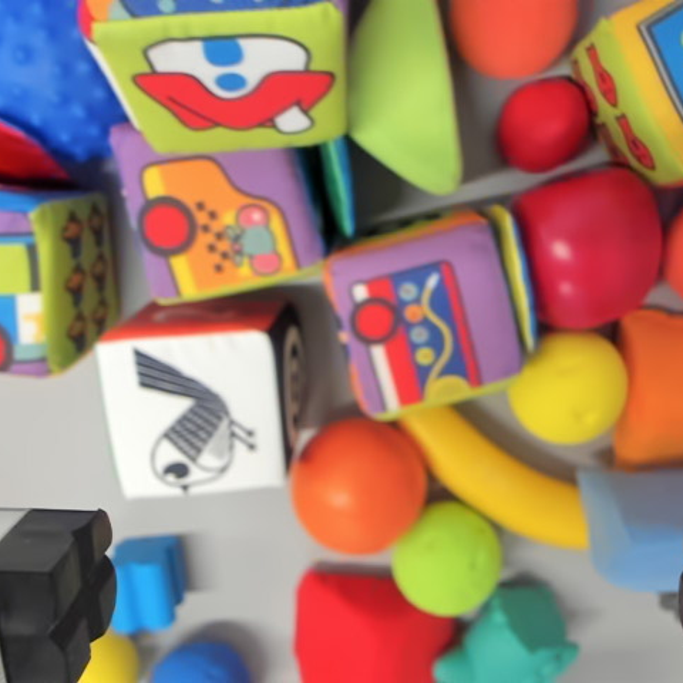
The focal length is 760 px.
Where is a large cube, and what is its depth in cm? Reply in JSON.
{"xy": [29, 263], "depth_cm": 31.7}
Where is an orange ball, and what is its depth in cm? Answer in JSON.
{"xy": [357, 480], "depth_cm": 36.4}
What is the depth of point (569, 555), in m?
0.441
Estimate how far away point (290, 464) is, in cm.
36.0
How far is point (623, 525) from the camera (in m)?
0.324
